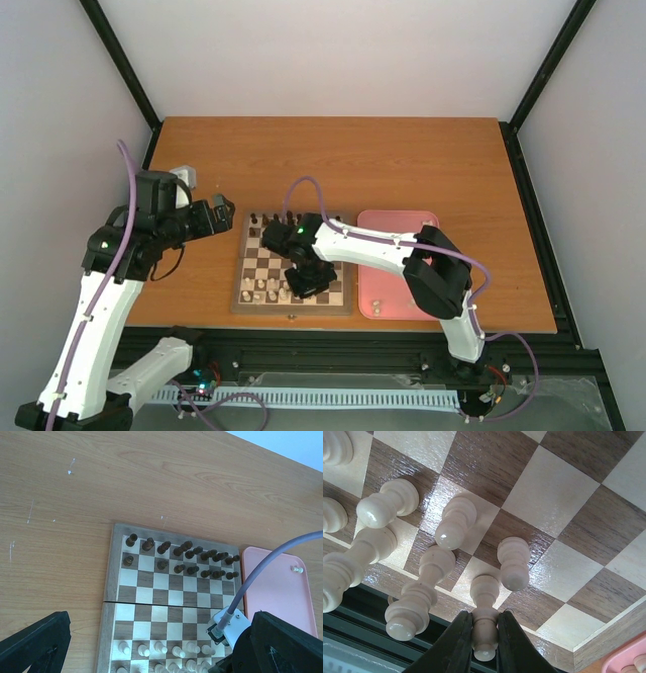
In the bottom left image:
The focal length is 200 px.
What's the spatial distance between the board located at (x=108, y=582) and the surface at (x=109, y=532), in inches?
4.0 in.
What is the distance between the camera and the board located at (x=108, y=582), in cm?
33.5 cm.
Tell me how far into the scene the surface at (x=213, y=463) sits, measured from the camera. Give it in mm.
542 mm.
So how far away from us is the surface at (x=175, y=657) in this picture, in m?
0.340 m.
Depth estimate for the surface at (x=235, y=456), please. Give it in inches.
23.0 in.
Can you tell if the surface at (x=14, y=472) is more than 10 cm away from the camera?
Yes.
